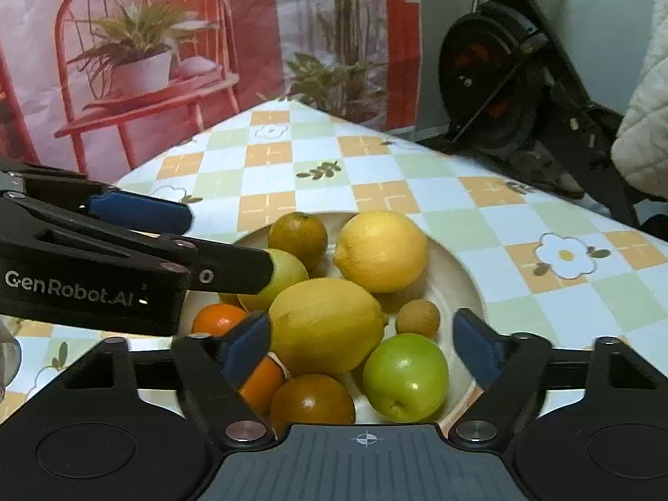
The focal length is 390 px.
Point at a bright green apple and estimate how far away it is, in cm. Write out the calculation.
Pixel: (405, 377)
Opposite edges: (362, 378), (449, 378)
Apparent span = 449 - 362 = 87 px
True span ≈ 4.4 cm
Depth = focal length × true span / apparent span = 390 × 4.4 / 87 = 19.7 cm
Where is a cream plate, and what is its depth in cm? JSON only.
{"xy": [459, 277], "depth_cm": 25.8}
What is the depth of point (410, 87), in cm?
106.2
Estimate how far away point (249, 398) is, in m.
0.184
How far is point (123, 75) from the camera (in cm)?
71.1
